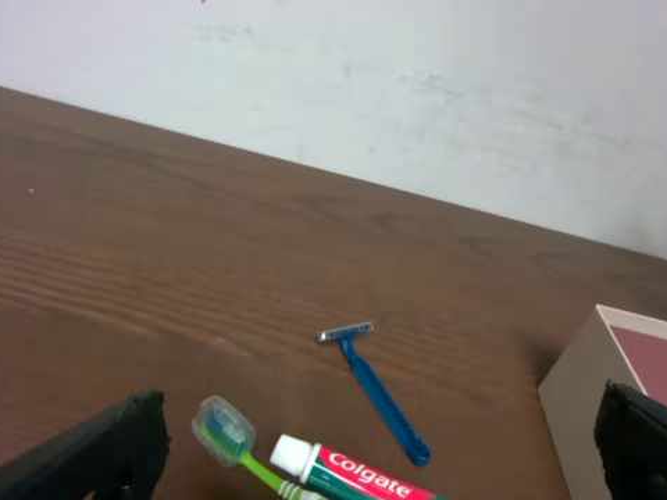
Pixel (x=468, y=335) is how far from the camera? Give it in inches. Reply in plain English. The depth of pixel (x=468, y=335) is 15.3 inches.
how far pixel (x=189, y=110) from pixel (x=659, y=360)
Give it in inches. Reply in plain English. Straight-line distance, pixel (x=189, y=110) to pixel (x=659, y=360): 22.4 inches.
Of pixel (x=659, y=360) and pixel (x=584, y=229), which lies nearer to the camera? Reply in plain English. Weighing pixel (x=659, y=360) against pixel (x=584, y=229) for camera distance, the nearer is pixel (x=659, y=360).
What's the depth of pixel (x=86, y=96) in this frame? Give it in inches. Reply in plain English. Looking through the camera, pixel (x=86, y=96) is about 23.3 inches away.
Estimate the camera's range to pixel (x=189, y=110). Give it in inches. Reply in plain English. Seen from the camera, pixel (x=189, y=110) lies at a depth of 23.1 inches.
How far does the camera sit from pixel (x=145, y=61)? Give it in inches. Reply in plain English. Pixel (x=145, y=61) lies at roughly 22.1 inches from the camera.
